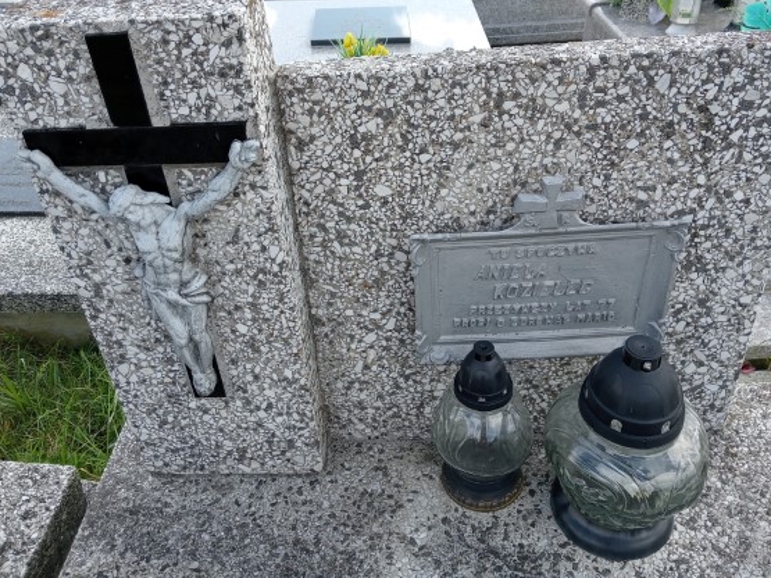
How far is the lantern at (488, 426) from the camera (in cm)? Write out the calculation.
Edges: (472, 345), (500, 508)
Real span ≈ 23.6 cm
Span in the image = sqrt((500 - 472)^2 + (508 - 345)^2) = 165 px
Focal length ≈ 720 px
Distance from the camera = focal length * real span / span in the image = 720 * 23.6 / 165 = 103.0 cm
